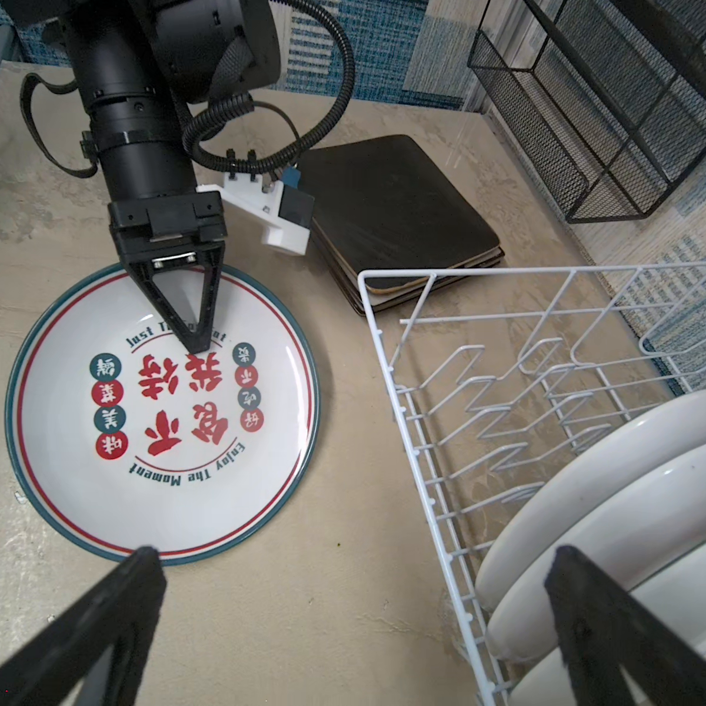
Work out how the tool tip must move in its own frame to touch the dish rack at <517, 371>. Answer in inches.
Right: 6.9in, down: 4.9in and forward: 12.0in
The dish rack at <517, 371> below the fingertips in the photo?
No
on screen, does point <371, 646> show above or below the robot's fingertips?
Below
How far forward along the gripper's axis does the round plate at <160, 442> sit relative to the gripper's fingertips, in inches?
6.9in
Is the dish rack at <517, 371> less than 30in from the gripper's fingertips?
Yes
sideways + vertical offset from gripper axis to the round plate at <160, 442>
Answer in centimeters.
Left: 14.4cm and down: 10.4cm
